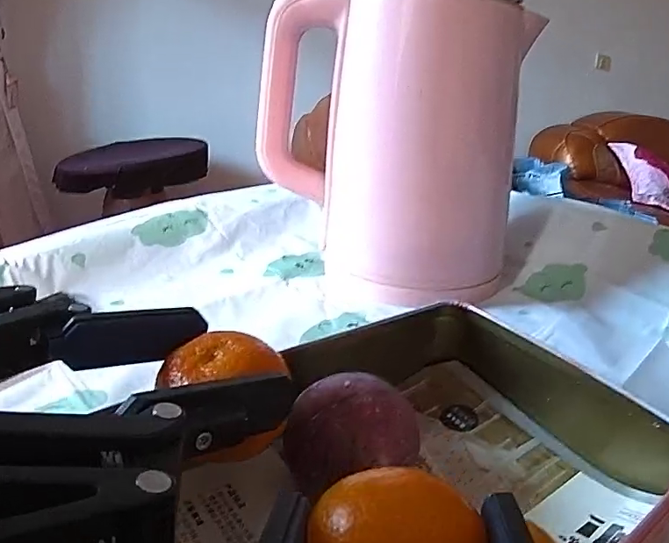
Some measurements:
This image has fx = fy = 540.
Query: How much further away from here is the spot at [412, 362] than the spot at [60, 505]?
Result: The gap is 19.2 cm.
Query: How much further away from here is the spot at [19, 268] than the spot at [443, 64]?
Result: The gap is 5.1 cm.
Query: In this picture, how far from the camera is the spot at [460, 59]?
Result: Approximately 31.6 cm.
Query: How much distance separates the camera from the spot at [630, 308]?
Result: Roughly 35.9 cm from the viewpoint.
